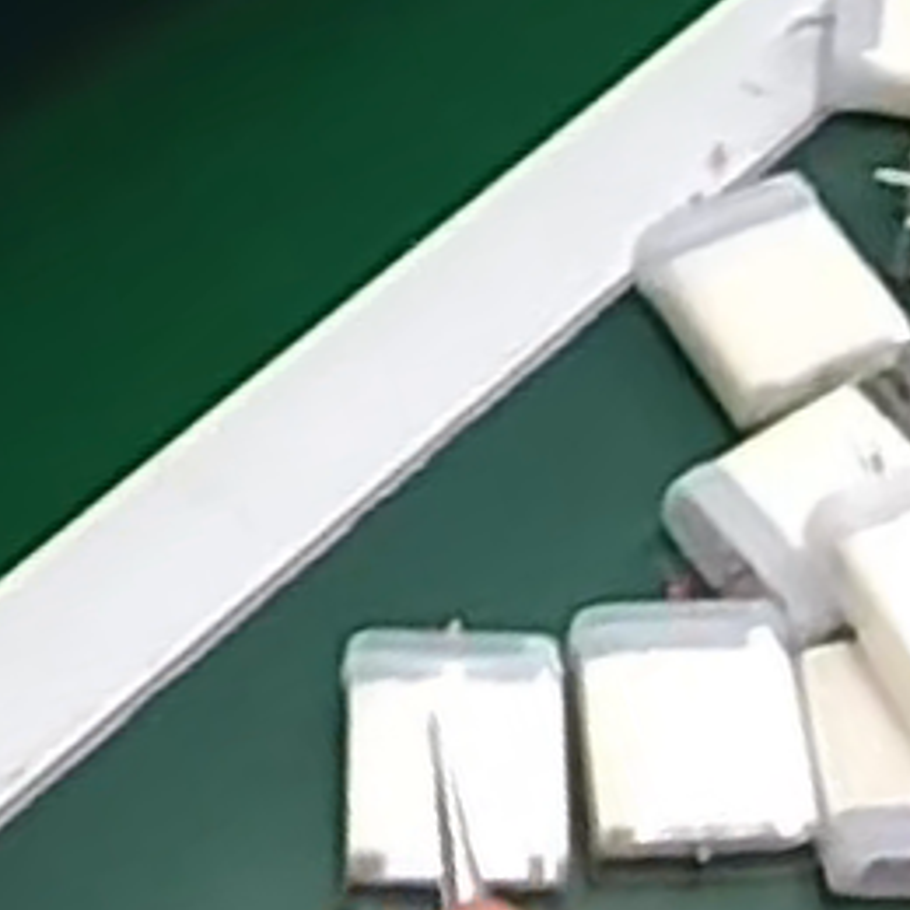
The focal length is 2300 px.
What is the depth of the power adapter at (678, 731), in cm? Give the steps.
Opposite edges: (699, 599), (699, 863)
Actual size ≈ 5.0 cm
Size in the image = 863 - 599 = 264 px
Depth = focal length · actual size / size in the image = 2300 · 5.0 / 264 = 43.6 cm
